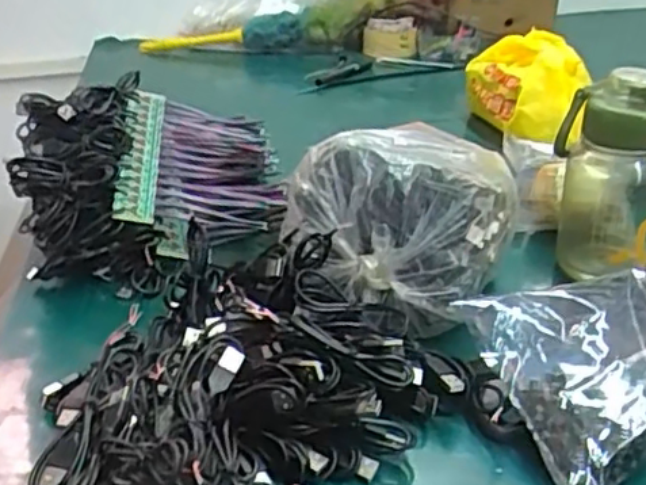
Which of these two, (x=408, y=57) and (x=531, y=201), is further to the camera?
(x=408, y=57)

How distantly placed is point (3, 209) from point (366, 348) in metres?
1.13

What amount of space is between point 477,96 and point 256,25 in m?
0.51

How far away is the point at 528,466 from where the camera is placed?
444mm

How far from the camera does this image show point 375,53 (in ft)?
4.16

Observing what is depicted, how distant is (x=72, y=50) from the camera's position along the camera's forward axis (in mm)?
1410

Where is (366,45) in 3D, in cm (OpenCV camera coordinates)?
(7.2, -32.8, 127.3)

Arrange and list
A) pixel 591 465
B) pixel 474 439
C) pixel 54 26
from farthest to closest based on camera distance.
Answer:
pixel 54 26 → pixel 474 439 → pixel 591 465

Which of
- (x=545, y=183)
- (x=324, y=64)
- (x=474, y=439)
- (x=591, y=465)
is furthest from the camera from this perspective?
(x=324, y=64)

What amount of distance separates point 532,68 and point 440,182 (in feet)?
1.39

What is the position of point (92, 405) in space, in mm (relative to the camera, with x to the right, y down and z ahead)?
(-132, 94, 446)

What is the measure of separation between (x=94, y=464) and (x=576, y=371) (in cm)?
27.9

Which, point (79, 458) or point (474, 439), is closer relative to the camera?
point (79, 458)

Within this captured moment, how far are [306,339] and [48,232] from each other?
0.26 meters

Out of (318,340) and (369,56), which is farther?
(369,56)

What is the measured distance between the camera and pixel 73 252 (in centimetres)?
62.3

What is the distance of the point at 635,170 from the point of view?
0.58 m

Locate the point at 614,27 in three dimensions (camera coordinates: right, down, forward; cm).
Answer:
(49.2, -36.3, 127.4)

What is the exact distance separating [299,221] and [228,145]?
0.23 metres

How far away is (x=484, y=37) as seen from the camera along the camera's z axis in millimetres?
1194

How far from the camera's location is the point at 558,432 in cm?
43.6

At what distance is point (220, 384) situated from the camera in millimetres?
465

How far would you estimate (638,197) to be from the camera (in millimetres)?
600
